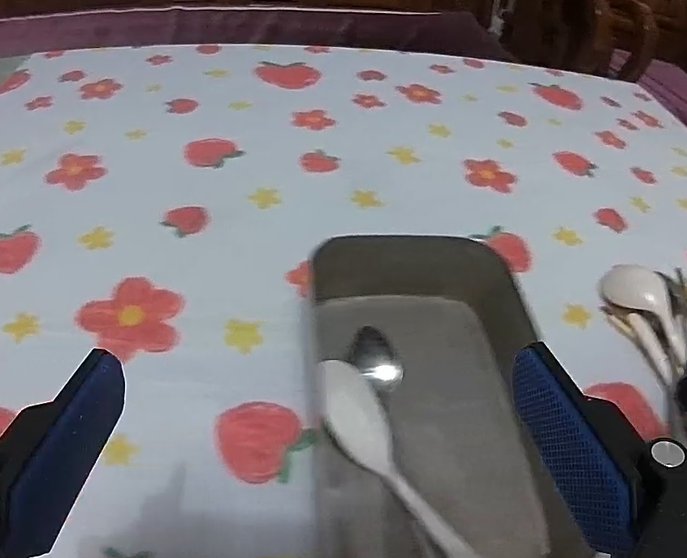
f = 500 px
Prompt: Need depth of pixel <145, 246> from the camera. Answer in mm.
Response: 343 mm

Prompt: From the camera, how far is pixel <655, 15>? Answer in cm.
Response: 124.2 cm

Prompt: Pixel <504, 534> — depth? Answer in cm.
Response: 22.6 cm

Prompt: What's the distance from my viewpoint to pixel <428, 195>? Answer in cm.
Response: 42.3 cm

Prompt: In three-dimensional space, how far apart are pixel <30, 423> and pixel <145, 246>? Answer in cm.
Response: 28.2 cm

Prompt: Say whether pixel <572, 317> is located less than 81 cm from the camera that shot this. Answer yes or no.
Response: yes

